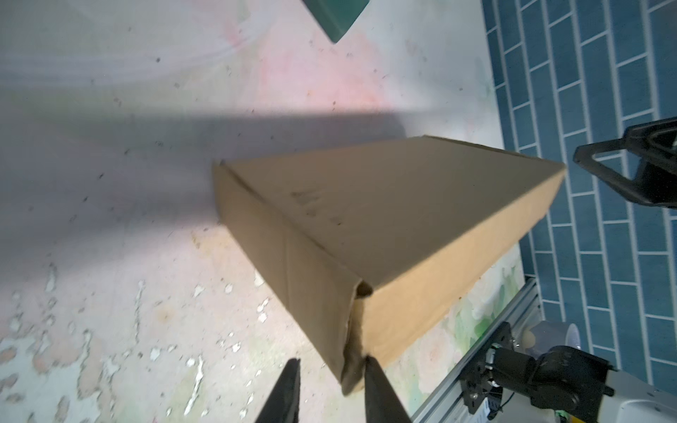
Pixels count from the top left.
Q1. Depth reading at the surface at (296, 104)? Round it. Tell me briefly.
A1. I'd estimate 26 centimetres.

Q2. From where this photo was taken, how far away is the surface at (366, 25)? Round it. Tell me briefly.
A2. About 32 centimetres.

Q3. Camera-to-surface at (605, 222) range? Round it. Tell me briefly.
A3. Estimated at 52 centimetres.

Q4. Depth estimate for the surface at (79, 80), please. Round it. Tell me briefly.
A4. That's 16 centimetres.

